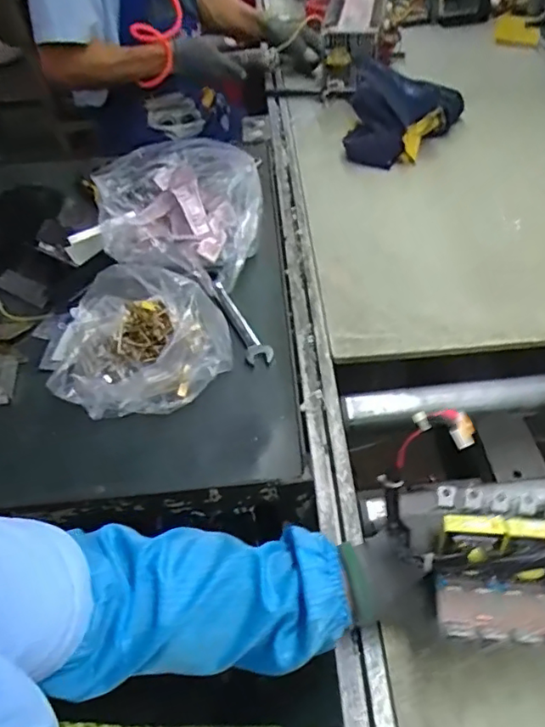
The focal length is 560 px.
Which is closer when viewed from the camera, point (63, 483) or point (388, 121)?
point (63, 483)

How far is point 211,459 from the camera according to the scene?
588mm

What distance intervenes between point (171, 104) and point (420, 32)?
65.4 cm

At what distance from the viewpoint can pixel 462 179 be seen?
37.50 inches

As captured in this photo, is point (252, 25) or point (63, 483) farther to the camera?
point (252, 25)

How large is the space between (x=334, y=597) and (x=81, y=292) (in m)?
0.529

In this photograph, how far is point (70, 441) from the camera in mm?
623

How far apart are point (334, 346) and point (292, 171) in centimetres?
47.1

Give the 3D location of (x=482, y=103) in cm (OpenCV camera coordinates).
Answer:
(41.1, -49.6, 114.9)

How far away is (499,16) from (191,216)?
1218mm

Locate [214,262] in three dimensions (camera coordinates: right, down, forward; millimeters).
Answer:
(-77, -133, 812)

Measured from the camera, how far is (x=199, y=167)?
0.860m

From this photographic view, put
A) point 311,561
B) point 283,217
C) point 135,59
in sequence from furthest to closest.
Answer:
point 135,59 → point 283,217 → point 311,561

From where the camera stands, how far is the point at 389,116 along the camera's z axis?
3.418 feet

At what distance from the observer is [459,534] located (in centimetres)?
39.2

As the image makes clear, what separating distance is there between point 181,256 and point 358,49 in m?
0.729

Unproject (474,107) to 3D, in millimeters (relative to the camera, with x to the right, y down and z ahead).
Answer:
(396, -490, 1154)

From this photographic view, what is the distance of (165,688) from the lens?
870mm

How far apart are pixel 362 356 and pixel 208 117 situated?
3.533ft

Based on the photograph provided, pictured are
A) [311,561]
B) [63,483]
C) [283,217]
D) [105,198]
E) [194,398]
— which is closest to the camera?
[311,561]

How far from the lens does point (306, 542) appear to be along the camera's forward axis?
1.409 feet

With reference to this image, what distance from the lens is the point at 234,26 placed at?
1.469 m
